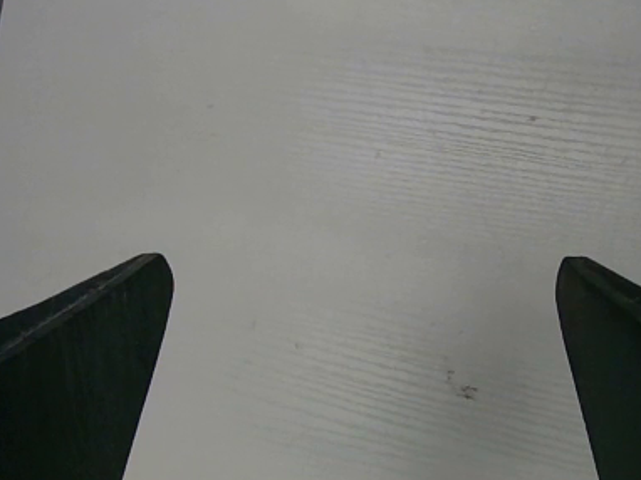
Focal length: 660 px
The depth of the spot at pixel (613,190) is 28.4 cm.
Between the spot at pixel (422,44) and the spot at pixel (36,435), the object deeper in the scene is the spot at pixel (422,44).
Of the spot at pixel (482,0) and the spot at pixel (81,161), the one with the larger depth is the spot at pixel (81,161).
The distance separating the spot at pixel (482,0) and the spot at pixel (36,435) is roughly 27.1 cm.
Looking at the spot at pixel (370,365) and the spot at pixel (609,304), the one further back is the spot at pixel (370,365).
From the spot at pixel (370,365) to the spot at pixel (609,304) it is 21.2 cm.
